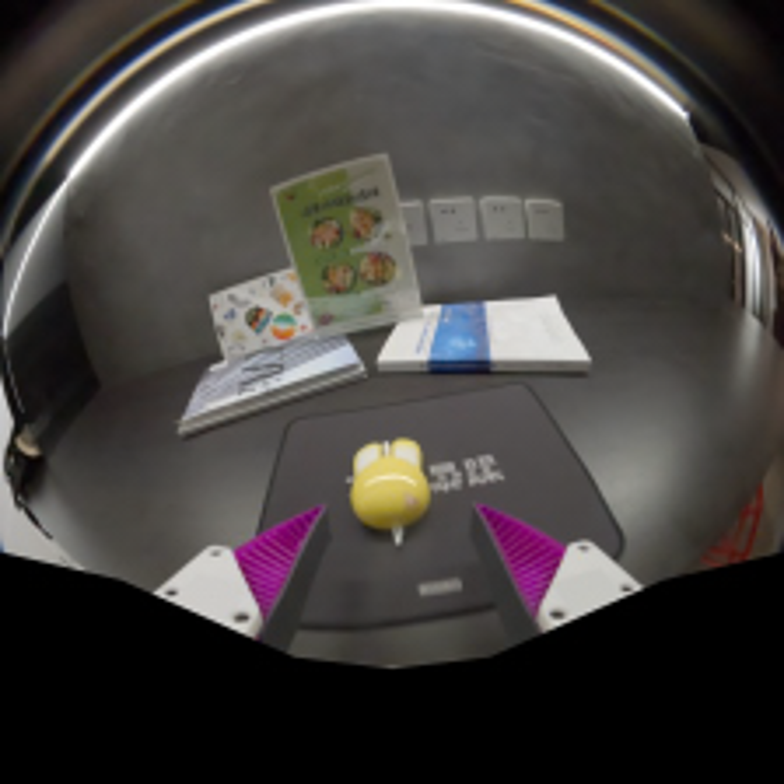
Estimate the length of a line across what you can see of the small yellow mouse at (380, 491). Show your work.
Physical size ≈ 5.7 cm
Endpoints: (351, 491), (428, 491)
Apparent size = 428 - 351 = 77 px
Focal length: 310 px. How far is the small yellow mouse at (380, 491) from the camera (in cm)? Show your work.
Depth = focal length * physical size / apparent size = 310 * 5.7 / 77 = 22.9 cm
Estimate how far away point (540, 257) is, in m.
0.566
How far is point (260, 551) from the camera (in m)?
0.104
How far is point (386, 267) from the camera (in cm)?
51.3
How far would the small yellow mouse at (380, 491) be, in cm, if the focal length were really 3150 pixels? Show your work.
Depth = focal length * physical size / apparent size = 3150 * 5.7 / 77 = 233.2 cm
